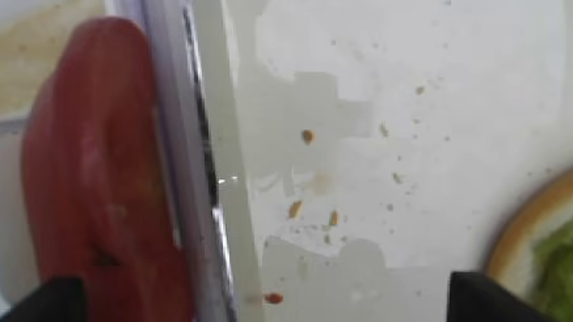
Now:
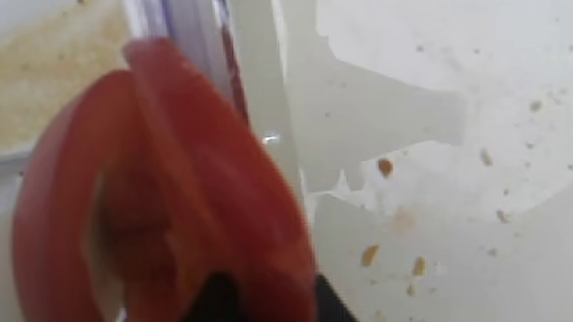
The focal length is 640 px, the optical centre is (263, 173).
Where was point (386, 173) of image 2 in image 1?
[308, 141]
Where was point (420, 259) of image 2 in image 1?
[334, 212]
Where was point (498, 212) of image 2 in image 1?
[394, 174]
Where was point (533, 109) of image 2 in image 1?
[417, 92]
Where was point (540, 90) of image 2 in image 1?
[423, 78]
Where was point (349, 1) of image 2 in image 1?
[279, 5]
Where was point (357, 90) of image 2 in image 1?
[285, 74]
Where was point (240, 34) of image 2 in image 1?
[195, 27]
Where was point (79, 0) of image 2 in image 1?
out of view
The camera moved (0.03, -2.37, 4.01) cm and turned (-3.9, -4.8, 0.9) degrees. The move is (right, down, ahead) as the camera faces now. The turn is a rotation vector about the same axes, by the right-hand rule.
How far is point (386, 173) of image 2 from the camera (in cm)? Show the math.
Match in image 1: (308, 141)
Lens distortion: small
With the camera's turn undone = (308, 141) rotated by (3.9, 4.8, -0.9) degrees = (362, 95)
Disparity in y = 95 - 173 = -78 px
Pixels from centre = 95 - 173 = -78 px
Depth = (focal length × move down - pixels from centre × move ahead) / disparity = (640 × (-2.37) - (-78) × 4.01) / (-78) = (-1516.8 - (-312.78)) / (-78) = -1204.02 / (-78) = 15.4 cm
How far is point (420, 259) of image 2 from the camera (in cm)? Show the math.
Match in image 1: (334, 212)
Lens distortion: small
With the camera's turn undone = (334, 212) rotated by (3.9, 4.8, -0.9) degrees = (389, 167)
Disparity in y = 167 - 259 = -92 px
Pixels from centre = 167 - 173 = -6 px
Depth = (focal length × move down - pixels from centre × move ahead) / disparity = (640 × (-2.37) - (-6) × 4.01) / (-92) = (-1516.8 - (-24.06)) / (-92) = -1492.74 / (-92) = 16.2 cm
